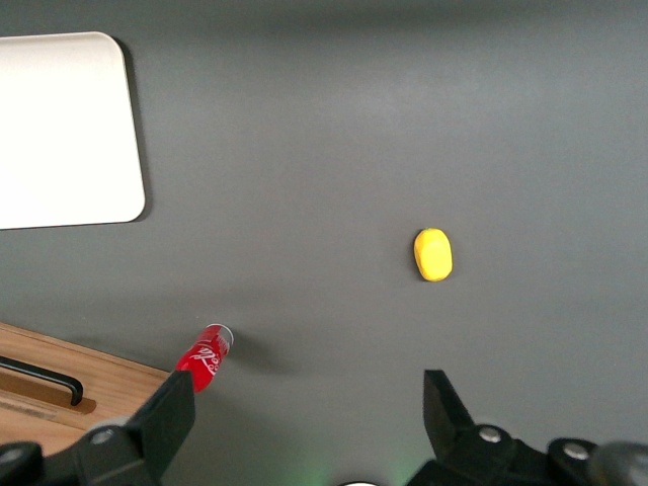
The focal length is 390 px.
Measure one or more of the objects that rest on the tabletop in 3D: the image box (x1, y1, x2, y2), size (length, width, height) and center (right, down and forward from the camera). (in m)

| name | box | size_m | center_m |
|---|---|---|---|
| yellow oval object | [414, 228, 453, 281] | [0.075, 0.051, 0.041] | [0.163, 0.015, 0.591] |

